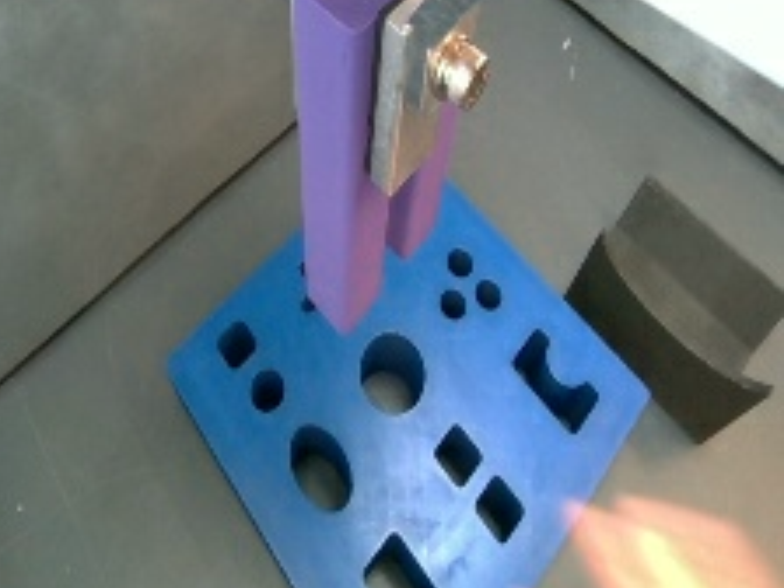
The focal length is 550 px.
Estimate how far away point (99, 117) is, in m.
0.421
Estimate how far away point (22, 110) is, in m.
0.393
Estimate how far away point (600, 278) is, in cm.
38.9
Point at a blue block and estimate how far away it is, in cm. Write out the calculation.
Position in the image: (411, 474)
Opposite edges: (279, 557), (554, 294)
Size in pixels = √((554 − 279)² + (557 − 294)²) = 381 px
Real size ≈ 22.6 cm
Depth = focal length × real size / size in pixels = 550 × 22.6 / 381 = 32.6 cm
